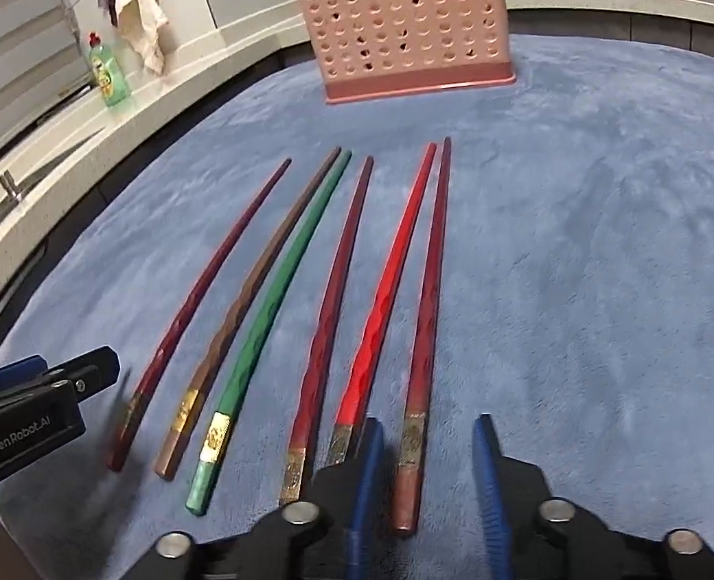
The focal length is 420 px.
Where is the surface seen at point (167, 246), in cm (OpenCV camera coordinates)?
(-13.5, -3.2, 27.9)

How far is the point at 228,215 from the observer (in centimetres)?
27.9

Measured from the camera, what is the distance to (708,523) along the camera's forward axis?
0.252 ft

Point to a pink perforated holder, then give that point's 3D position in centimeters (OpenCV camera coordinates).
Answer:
(402, 29), at (3.0, -23.0, 32.4)

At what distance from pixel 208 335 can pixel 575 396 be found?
162 mm

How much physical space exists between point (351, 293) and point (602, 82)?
315 millimetres

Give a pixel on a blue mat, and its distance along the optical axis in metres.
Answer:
(666,312), 0.132 metres

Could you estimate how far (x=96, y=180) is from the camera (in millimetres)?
450

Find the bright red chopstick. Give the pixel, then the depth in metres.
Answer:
(389,276), 0.183 metres

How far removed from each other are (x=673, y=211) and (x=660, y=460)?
0.446 ft

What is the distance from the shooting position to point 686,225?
0.16 meters

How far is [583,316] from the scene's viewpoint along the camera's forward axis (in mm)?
144

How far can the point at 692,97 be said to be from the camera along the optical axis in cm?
25.8

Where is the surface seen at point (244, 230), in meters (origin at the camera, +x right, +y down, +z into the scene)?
(-0.070, -0.037, 0.256)

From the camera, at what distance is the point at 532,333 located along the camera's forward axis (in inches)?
5.73

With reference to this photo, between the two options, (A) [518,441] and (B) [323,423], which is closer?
(A) [518,441]

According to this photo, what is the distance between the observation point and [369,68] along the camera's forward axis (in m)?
0.37

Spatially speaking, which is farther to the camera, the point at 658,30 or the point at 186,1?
the point at 186,1

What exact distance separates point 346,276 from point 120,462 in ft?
0.44

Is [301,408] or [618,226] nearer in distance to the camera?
[301,408]
